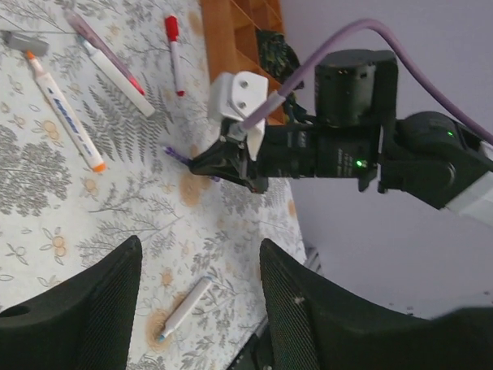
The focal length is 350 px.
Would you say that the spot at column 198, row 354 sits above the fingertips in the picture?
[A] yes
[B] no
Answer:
B
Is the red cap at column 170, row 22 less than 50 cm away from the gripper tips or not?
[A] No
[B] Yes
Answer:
B
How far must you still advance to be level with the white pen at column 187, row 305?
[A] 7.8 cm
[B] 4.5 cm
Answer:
A
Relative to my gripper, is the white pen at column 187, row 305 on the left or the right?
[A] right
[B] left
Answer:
B
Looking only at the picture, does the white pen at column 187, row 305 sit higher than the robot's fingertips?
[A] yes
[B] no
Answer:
B
